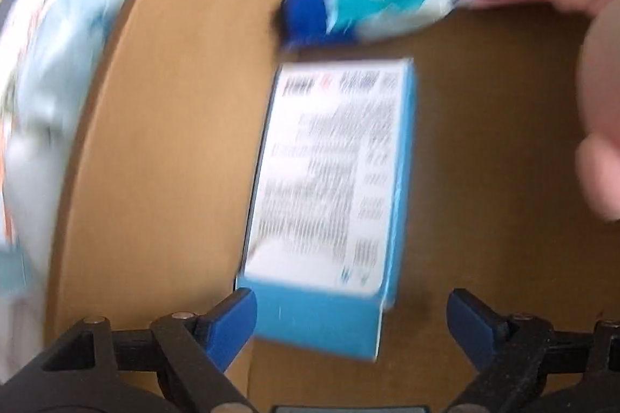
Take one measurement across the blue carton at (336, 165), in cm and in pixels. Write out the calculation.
Real size ≈ 12.6 cm
Opposite edges: (306, 347), (354, 61)
Apparent size = √((354 − 306)² + (347 − 61)²) = 290 px
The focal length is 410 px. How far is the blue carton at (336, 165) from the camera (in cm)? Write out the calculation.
Depth = focal length × real size / apparent size = 410 × 12.6 / 290 = 17.8 cm
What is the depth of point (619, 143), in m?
0.11
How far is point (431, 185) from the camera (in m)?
0.17
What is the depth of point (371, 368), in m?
0.17
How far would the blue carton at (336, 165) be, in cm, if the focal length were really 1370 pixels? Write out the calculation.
Depth = focal length × real size / apparent size = 1370 × 12.6 / 290 = 59.5 cm
